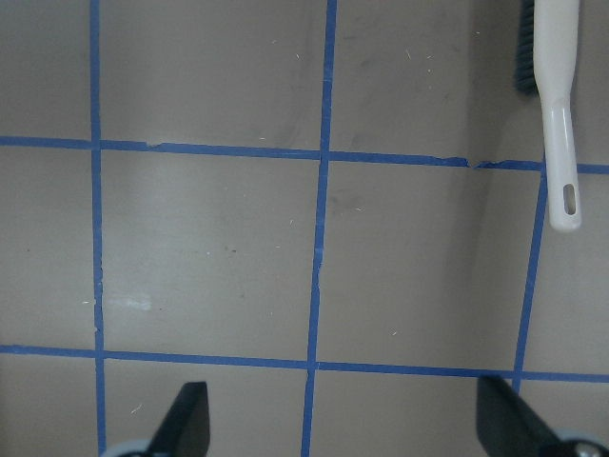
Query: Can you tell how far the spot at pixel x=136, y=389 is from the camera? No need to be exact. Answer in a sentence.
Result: The camera is 20 in from the spot at pixel x=136, y=389.
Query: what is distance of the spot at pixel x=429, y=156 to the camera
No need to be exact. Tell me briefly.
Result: Depth: 18 in.
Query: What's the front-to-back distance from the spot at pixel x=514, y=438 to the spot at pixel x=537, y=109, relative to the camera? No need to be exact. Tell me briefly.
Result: Just about 13 in.
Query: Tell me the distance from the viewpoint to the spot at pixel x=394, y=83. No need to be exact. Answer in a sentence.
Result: The spot at pixel x=394, y=83 sits about 18 in away.
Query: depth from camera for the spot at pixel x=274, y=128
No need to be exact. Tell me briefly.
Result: Roughly 18 in from the viewpoint.
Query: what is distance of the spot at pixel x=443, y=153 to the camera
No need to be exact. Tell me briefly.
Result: About 18 in.
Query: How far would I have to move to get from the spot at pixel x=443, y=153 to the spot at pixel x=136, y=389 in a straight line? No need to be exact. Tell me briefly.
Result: Best guess: 17 in.
